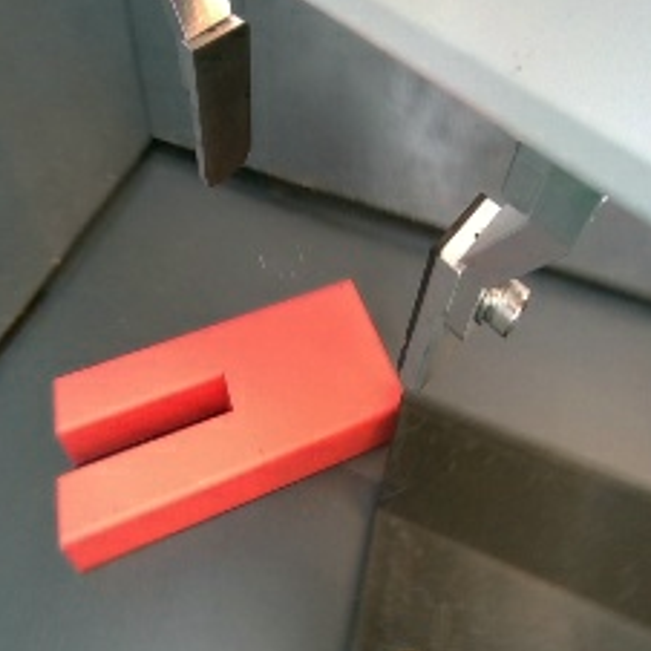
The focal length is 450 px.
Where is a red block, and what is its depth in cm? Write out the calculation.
Location: (275, 396)
Edge pixels: (59, 480), (379, 343)
Size in pixels = √((379 - 59)² + (480 - 343)²) = 348 px
True size ≈ 14.9 cm
Depth = focal length × true size / size in pixels = 450 × 14.9 / 348 = 19.3 cm
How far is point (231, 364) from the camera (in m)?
0.212
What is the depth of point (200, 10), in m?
0.142
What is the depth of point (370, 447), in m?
0.214
